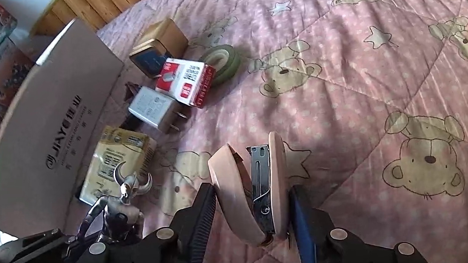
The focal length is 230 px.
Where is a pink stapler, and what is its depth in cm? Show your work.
Position in the image: (254, 203)
Endpoints: (218, 202), (287, 183)
Apparent size = sqrt((287 - 218)^2 + (202 - 183)^2) = 72 px
True size ≈ 3.6 cm
Depth = focal length * true size / apparent size = 230 * 3.6 / 72 = 11.5 cm
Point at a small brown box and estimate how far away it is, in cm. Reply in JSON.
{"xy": [162, 41], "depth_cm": 22.8}
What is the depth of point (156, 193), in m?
0.172
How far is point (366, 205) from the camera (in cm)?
11.1
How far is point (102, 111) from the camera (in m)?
0.288
